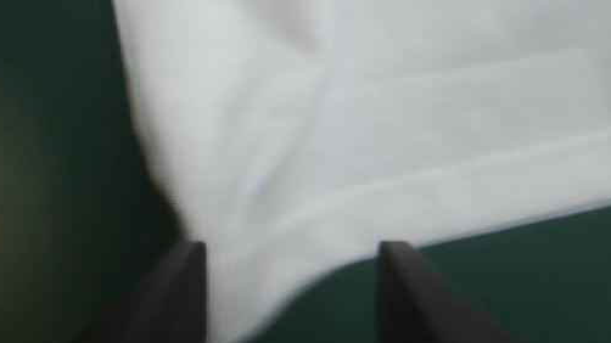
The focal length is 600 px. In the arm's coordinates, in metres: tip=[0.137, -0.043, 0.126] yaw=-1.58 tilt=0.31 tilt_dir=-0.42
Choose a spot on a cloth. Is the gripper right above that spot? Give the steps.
Cloth: at (419, 52)
Where the gripper would land: (273, 221)
Error right in the image ≈ 0.045 m
Error up in the image ≈ 0.047 m
Image right, in the arm's axes = (cos(yaw), sin(yaw)) = (cos(-1.58), sin(-1.58)) = (-0.009, -1.000)
Image up, in the arm's axes = (-sin(yaw), cos(yaw)) = (1.000, -0.009)
Move = error right × image right + error up × image up = 0.045 × (-0.009, -1.000) + 0.047 × (1.000, -0.009) = (0.047, -0.045) m
Target = tip + move = (0.137, -0.043) + (0.047, -0.045) = (0.184, -0.088) m
Distance to move = √(0.047² + (-0.045)²) = 0.065 m
Lined up (within 0.02 m)? 0.065 ≥ 0.02, so no
